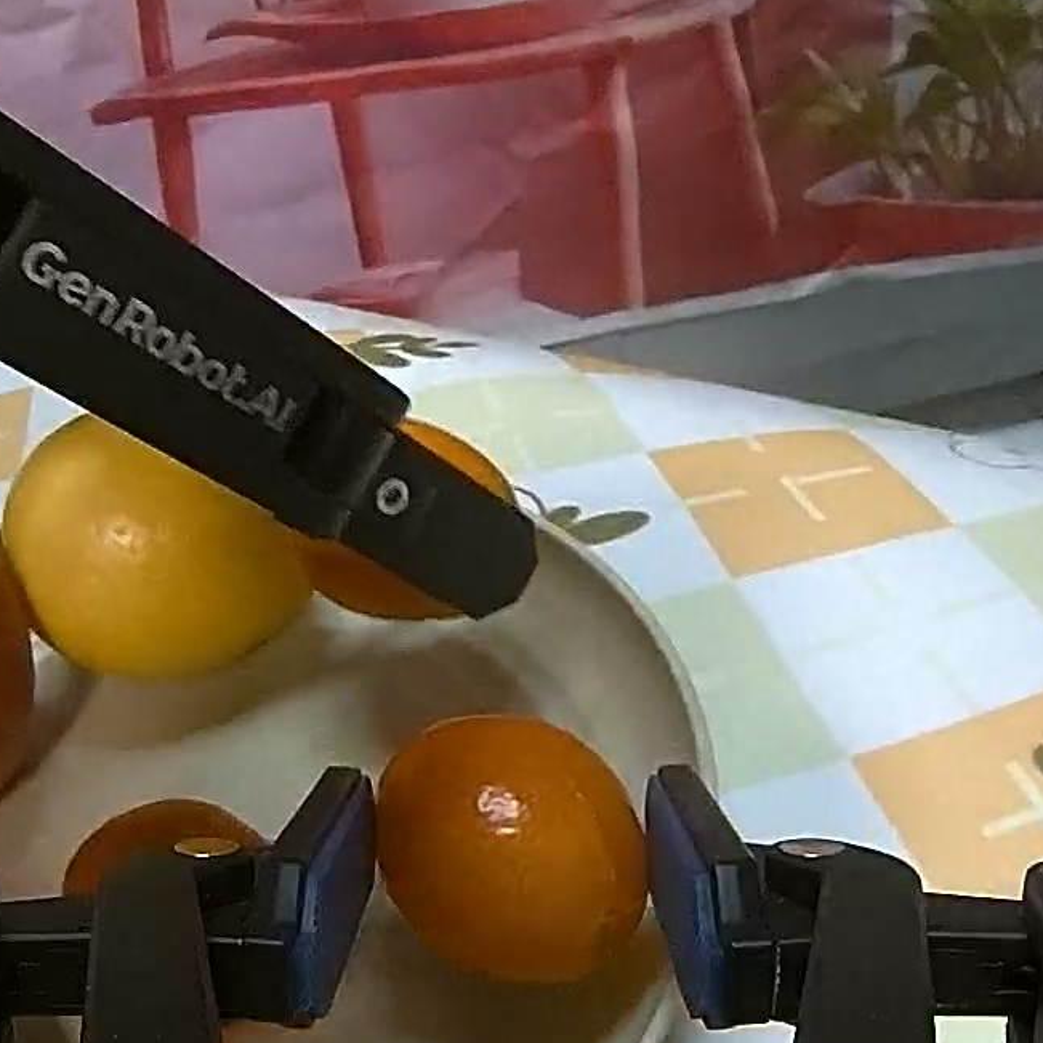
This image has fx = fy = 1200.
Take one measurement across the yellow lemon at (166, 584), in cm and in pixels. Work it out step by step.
Actual span ~ 5.8 cm
Edges: (8, 494), (265, 641)
Apparent span = sqrt((265 - 8)**2 + (641 - 494)**2) = 296 px
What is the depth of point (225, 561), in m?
0.218
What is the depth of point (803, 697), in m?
0.223
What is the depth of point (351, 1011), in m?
0.175
